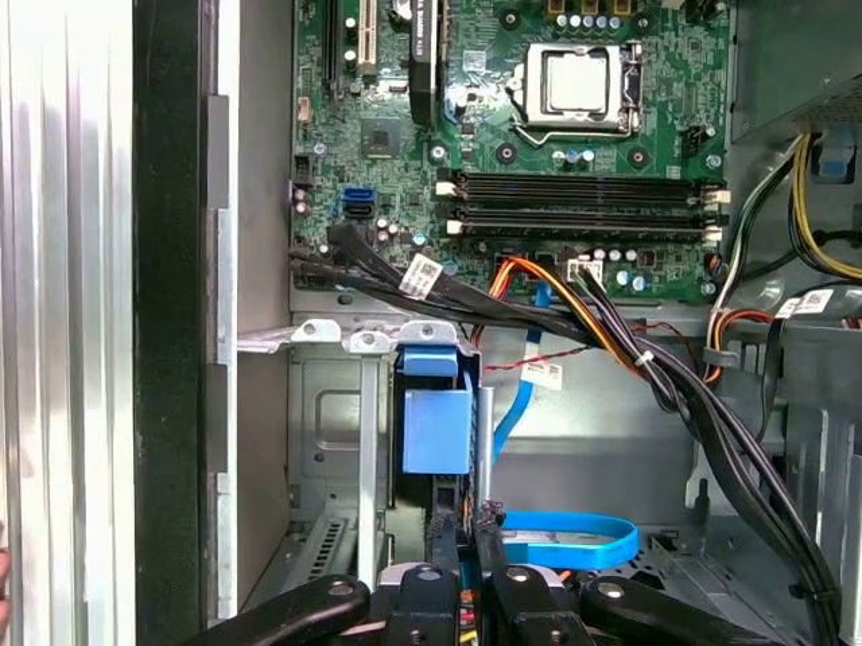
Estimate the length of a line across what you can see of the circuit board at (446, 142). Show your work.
Actual size ≈ 24.2 cm
Endpoints: (294, 136), (723, 153)
Size in pixels = √((723 − 294)² + (153 − 136)²) = 429 px
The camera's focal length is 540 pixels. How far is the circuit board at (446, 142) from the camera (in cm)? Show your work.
Depth = focal length × actual size ÷ size in pixels = 540 × 24.2 ÷ 429 = 30.5 cm
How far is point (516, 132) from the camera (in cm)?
29.7
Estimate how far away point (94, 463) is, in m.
0.33
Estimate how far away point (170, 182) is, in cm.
14.4
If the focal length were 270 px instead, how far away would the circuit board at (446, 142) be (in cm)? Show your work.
Depth = focal length × actual size ÷ size in pixels = 270 × 24.2 ÷ 429 = 15.2 cm
